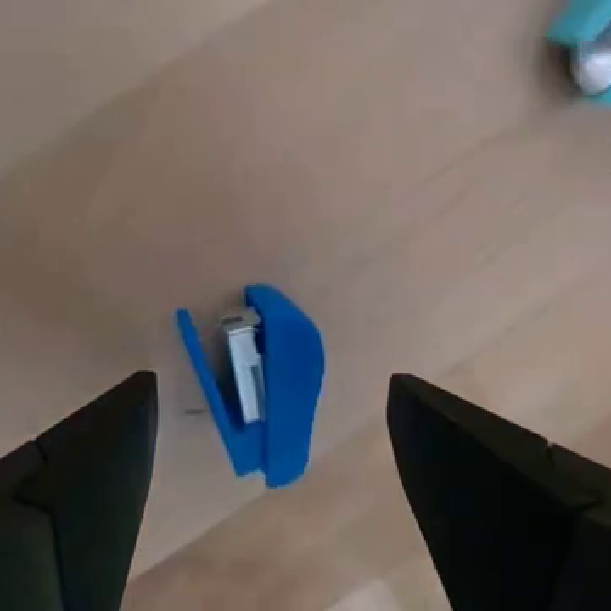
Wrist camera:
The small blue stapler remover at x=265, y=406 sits 3mm from the gripper's fingertips.
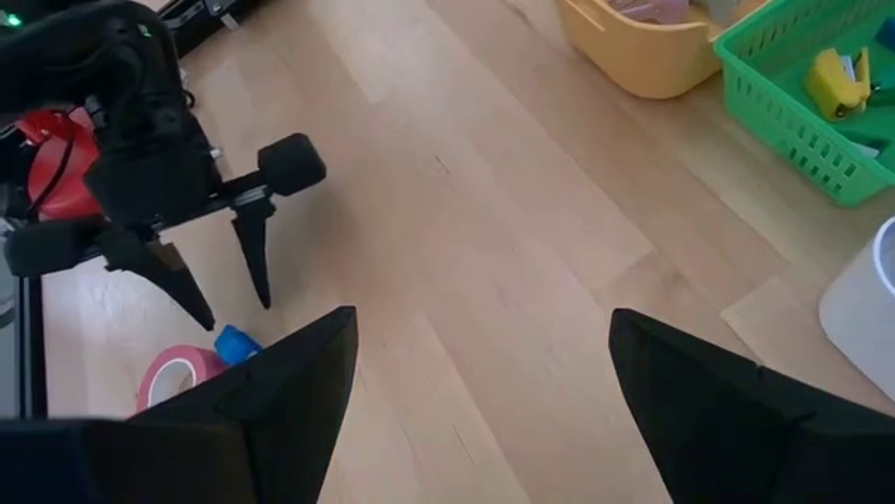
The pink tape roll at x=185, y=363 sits 301mm from the gripper's fingertips.
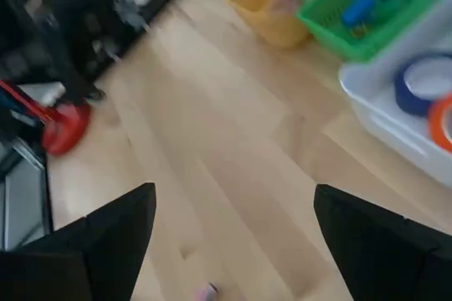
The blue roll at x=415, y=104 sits 245mm from the gripper's fingertips.
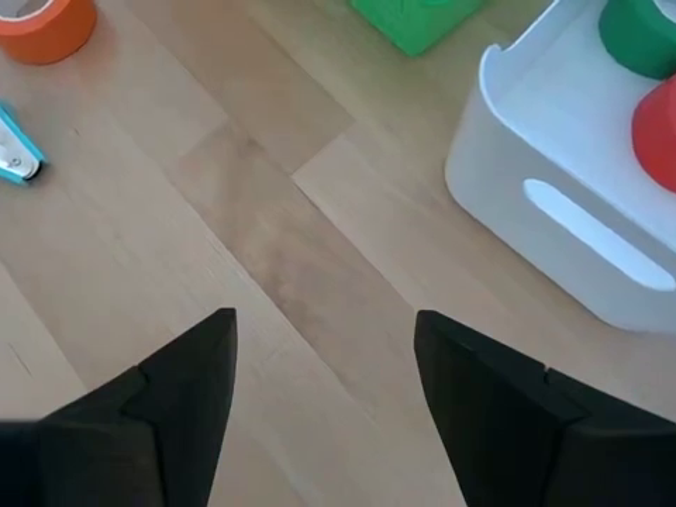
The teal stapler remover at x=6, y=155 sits 211mm from the gripper's fingertips.
